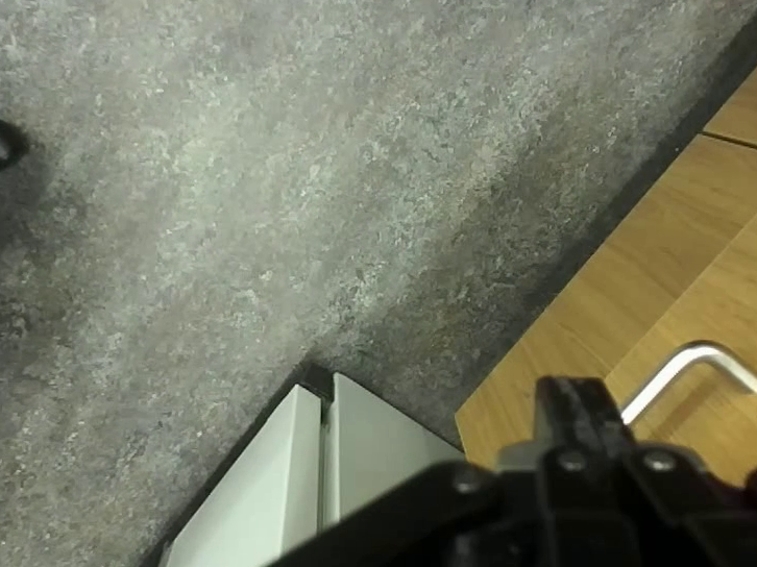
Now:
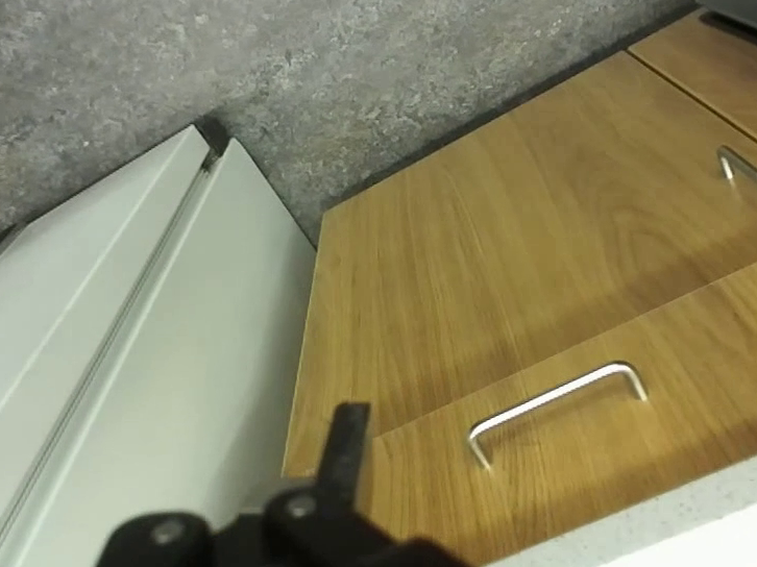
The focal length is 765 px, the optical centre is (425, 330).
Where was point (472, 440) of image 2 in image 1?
out of view
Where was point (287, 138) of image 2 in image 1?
[387, 350]
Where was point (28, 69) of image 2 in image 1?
[125, 387]
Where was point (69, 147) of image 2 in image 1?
[185, 444]
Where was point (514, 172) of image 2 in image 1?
[652, 313]
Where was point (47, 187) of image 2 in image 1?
[177, 488]
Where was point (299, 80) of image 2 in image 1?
[379, 292]
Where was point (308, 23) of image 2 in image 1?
[367, 237]
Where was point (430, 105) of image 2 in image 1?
[515, 262]
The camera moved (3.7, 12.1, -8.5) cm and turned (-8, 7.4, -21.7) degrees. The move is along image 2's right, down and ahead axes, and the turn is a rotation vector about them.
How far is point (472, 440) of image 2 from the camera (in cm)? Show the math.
In image 1: out of view, so can't triangulate
Estimated depth ≈ 47.4 cm
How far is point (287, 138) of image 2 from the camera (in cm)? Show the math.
In image 1: (387, 350)
Lens distortion: small
With the camera's turn undone = (387, 350) rotated by (8, -7.4, 21.7) degrees = (304, 210)
Disparity in y = 210 - 138 = 72 px
Pixels from centre = 210 - 330 = -120 px
Depth = (focal length · move down - pixels from centre · move ahead) / disparity = (765 · 12.1 - (-120) · (-8.5)) / 72 = (9256.5 - 1020) / 72 = 8236.5 / 72 = 114.4 cm
